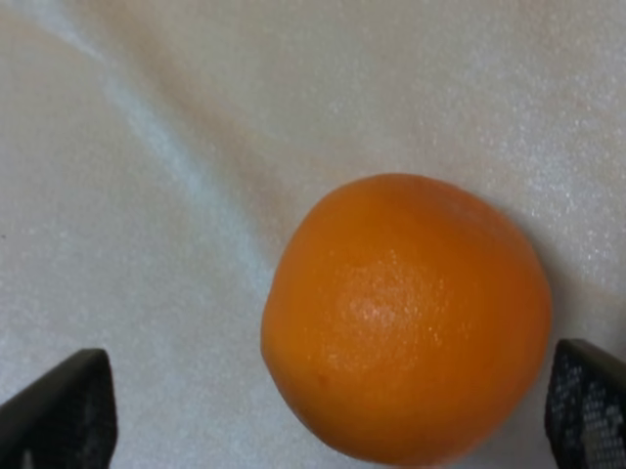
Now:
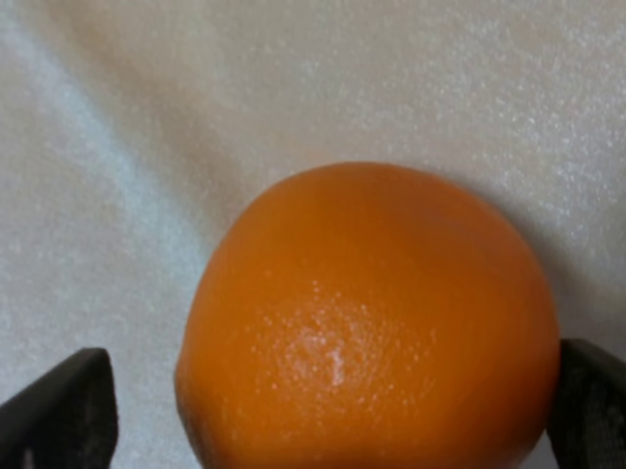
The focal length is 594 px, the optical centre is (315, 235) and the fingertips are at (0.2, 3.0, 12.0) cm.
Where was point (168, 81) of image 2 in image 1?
[228, 119]
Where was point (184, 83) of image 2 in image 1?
[239, 121]
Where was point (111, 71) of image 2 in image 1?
[188, 113]
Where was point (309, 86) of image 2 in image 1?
[335, 121]
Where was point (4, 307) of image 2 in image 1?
[83, 302]
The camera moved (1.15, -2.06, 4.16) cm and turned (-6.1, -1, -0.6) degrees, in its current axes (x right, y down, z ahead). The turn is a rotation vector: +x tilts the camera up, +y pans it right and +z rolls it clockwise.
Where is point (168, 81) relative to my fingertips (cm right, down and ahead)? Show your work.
Same point in image 1: (228, 119)
Lens distortion: small
With the camera's turn undone = (228, 119) rotated by (6.1, 1, 0.6) degrees = (238, 51)
Parallax in x = 238 − 168 = 70 px
Pixels from centre = 238 − 315 = -77 px
Depth = (focal length × move right − pixels from centre × move ahead) / parallax = (594 × 1.15 − (-77) × 4.16) / 70 = (683.1 − (-320.32)) / 70 = 1003.42 / 70 = 14.3 cm
Right of the camera = (x − centre x) × depth / focal length = (168 − 315) × 14.3 / 594 = -3.5 cm
Down from the camera = (y − centre y) × depth / focal length = (81 − 235) × 14.3 / 594 = -3.7 cm
From the fingertips = (right, down, depth) − fingertips = (-3.5, -3.7, 14.3) − (0.2, 3.0, 12.0) = (-3.7, -6.7, 2.3) cm
Is that point where the fingertips would close? no
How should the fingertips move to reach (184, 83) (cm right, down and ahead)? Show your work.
Same point in image 1: (239, 121)
Lens distortion: small
With the camera's turn undone = (239, 121) rotated by (6.1, 1, 0.6) degrees = (249, 53)
Parallax in x = 249 − 184 = 65 px
Pixels from centre = 249 − 315 = -66 px
Depth = (focal length × move right − pixels from centre × move ahead) / parallax = (594 × 1.15 − (-66) × 4.16) / 65 = (683.1 − (-274.56)) / 65 = 957.66 / 65 = 14.7 cm
Right of the camera = (x − centre x) × depth / focal length = (184 − 315) × 14.7 / 594 = -3.2 cm
Down from the camera = (y − centre y) × depth / focal length = (83 − 235) × 14.7 / 594 = -3.8 cm
From the fingertips = (right, down, depth) − fingertips = (-3.2, -3.8, 14.7) − (0.2, 3.0, 12.0) = (-3.4, -6.8, 2.7) cm
Is that point where the fingertips would close? no
